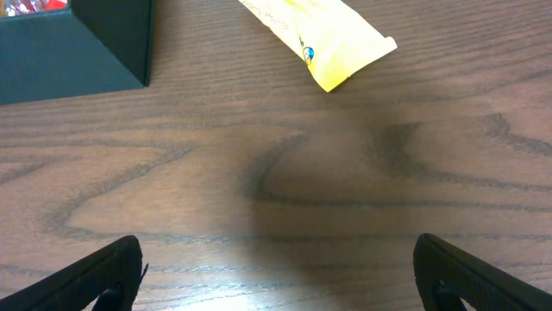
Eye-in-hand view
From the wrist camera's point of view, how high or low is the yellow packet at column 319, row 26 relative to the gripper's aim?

Roughly 2.8 inches up.

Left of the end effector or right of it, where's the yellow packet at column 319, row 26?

Pretty sure it's right.

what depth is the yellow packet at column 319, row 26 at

7.5 inches.

